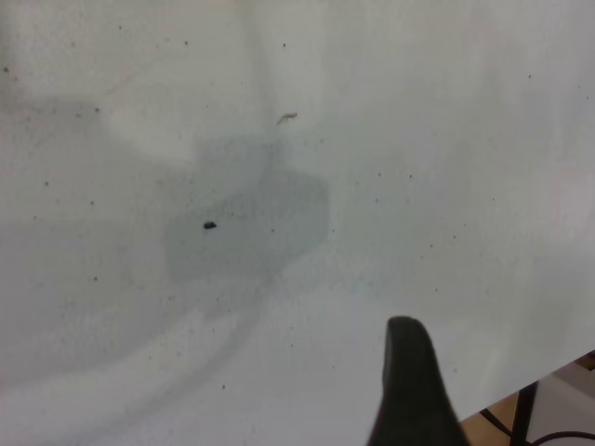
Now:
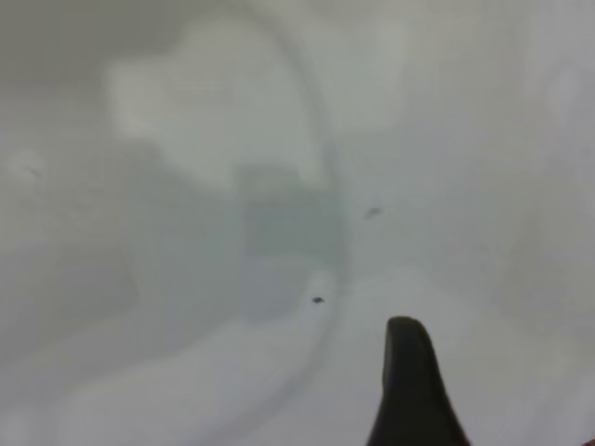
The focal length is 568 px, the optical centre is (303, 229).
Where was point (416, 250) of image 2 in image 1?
[342, 173]
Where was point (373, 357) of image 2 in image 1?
[284, 300]
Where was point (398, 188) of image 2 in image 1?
[327, 90]
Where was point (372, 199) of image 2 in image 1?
[295, 100]
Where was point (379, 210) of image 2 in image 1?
[303, 116]
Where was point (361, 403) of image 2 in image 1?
[266, 355]
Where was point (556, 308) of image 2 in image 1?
[483, 256]
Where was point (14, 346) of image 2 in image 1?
out of view
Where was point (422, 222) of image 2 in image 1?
[352, 139]
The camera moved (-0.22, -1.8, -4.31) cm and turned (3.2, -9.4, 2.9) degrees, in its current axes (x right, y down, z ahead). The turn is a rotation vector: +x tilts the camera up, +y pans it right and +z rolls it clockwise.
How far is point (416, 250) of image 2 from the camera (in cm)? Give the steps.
Same point in image 1: (342, 173)
Lens distortion: small
Corrected for the turn = (342, 173) rotated by (-3.2, 9.4, -2.9) degrees = (435, 200)
Disparity in y = 200 − 250 = -50 px
Pixels from centre = 200 − 229 = -29 px
Depth = (focal length × move down − pixels from centre × move ahead) ÷ disparity = (568 × (-1.8) − (-29) × (-4.31)) ÷ (-50) = (-1022.4 − 124.99) ÷ (-50) = -1147.39 ÷ (-50) = 22.9 cm
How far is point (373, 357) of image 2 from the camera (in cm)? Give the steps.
Same point in image 1: (284, 300)
Lens distortion: small
Corrected for the turn = (284, 300) rotated by (-3.2, 9.4, -2.9) degrees = (382, 332)
Disparity in y = 332 − 357 = -25 px
Pixels from centre = 332 − 229 = 103 px
Depth = (focal length × move down − pixels from centre × move ahead) ÷ disparity = (568 × (-1.8) − 103 × (-4.31)) ÷ (-25) = (-1022.4 − (-443.93)) ÷ (-25) = -578.47 ÷ (-25) = 23.1 cm
